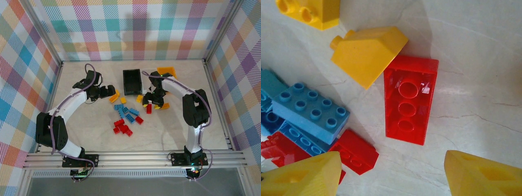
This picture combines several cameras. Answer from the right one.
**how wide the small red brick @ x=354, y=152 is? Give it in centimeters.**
roughly 4.8 cm

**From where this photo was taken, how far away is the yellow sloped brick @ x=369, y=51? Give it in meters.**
roughly 0.085 m

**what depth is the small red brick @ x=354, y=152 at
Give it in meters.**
roughly 0.169 m

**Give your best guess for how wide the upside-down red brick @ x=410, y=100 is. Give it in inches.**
roughly 1.2 in

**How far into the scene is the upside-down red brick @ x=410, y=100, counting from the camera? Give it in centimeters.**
roughly 10.9 cm

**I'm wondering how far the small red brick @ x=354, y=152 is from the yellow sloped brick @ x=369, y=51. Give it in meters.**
roughly 0.120 m

